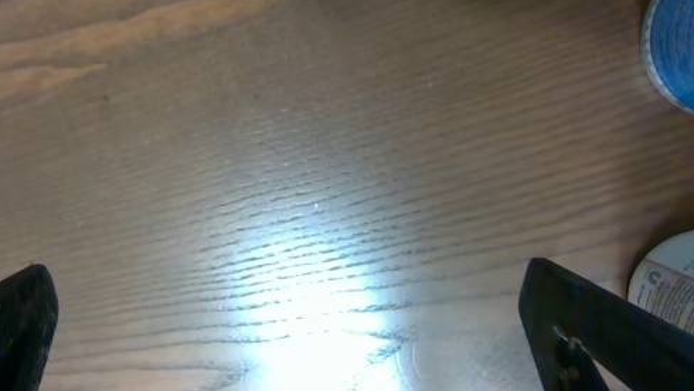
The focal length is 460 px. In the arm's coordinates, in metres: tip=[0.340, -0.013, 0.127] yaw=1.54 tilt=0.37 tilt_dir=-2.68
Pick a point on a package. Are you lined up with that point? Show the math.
Package: at (683, 286)
Going straight down, the gripper lands at: (332, 179)
Error right in the image ≈ 0.138 m
Error up in the image ≈ -0.030 m
Image right, in the arm's axes = (cos(yaw), sin(yaw)) = (cos(1.54), sin(1.54)) = (0.031, 1.000)
Image up, in the arm's axes = (-sin(yaw), cos(yaw)) = (-1.000, 0.031)
Move = error right · image right + error up · image up = 0.138 · (0.031, 1.000) + (-0.030) · (-1.000, 0.031) = (0.034, 0.137) m
Goal = tip + move = (0.340, -0.013) + (0.034, 0.137) = (0.374, 0.124) m
Length of the move = √(0.034² + 0.137²) = 0.141 m
Lined up (within 0.02 m)? 0.141 ≥ 0.02, so no
